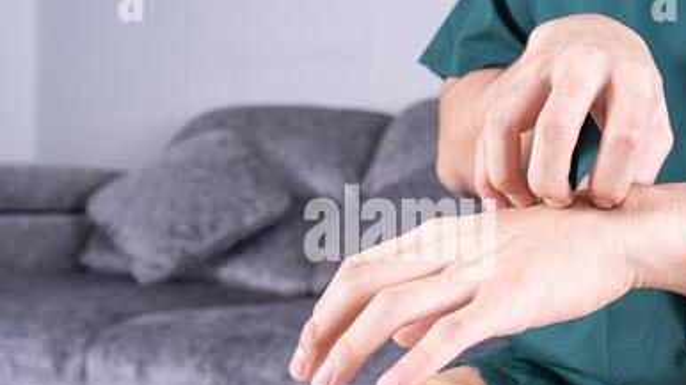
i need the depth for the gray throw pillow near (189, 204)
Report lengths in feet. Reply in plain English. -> Looks like 10.7 feet.
